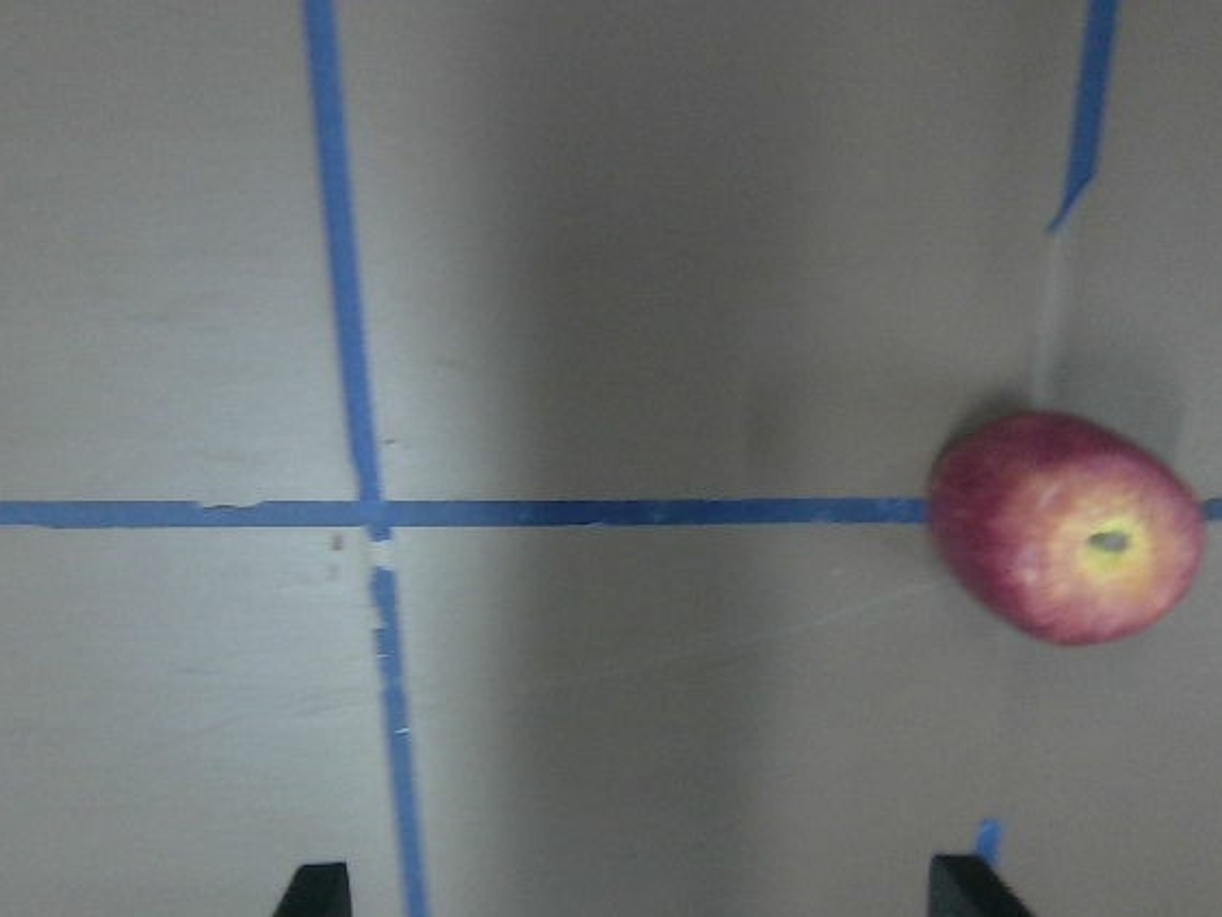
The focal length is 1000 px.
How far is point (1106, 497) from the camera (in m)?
0.30
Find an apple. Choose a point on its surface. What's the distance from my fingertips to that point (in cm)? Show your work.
Where the fingertips would meet: pixel (634, 884), depth ≈ 16.0 cm
Apple: pixel (1067, 530), depth ≈ 30.7 cm
Ahead = object depth − fingertip depth = 30.7 − 16.0 = 14.7 cm
Right of the fingertips ≈ 14.4 cm
Down from the fingertips ≈ -5.6 cm
Distance = √(ahead² + right² + down²) = √(14.7² + 14.4² + (-5.6)²) = 21.3 cm
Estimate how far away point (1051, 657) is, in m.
0.39
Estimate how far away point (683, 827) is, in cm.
41.5
